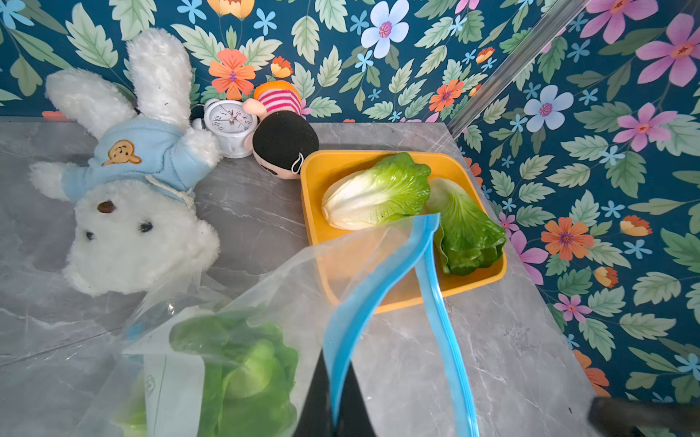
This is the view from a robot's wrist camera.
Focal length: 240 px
The spot at [537, 341] lies at roughly 48 cm from the camera.
The picture puts the spot at [194, 224] at a depth of 30 cm.
Of the spot at [461, 129] and the spot at [135, 203], the shallower in depth is the spot at [135, 203].
The depth of the spot at [323, 346] is 9 cm.
